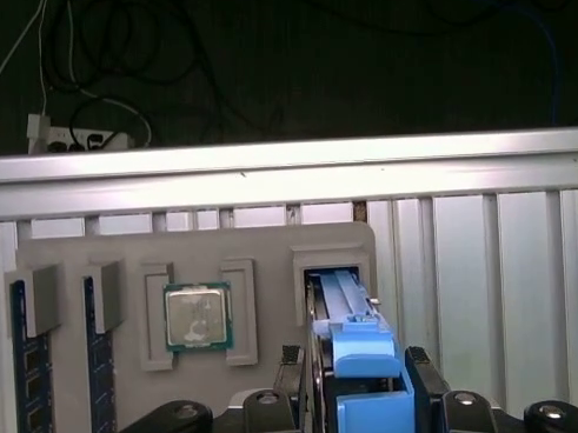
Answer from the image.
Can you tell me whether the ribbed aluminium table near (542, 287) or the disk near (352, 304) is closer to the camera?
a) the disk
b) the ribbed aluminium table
a) the disk
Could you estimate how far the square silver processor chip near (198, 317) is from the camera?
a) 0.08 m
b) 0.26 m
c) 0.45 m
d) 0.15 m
b) 0.26 m
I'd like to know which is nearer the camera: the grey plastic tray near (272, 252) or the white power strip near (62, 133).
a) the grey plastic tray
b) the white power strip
a) the grey plastic tray
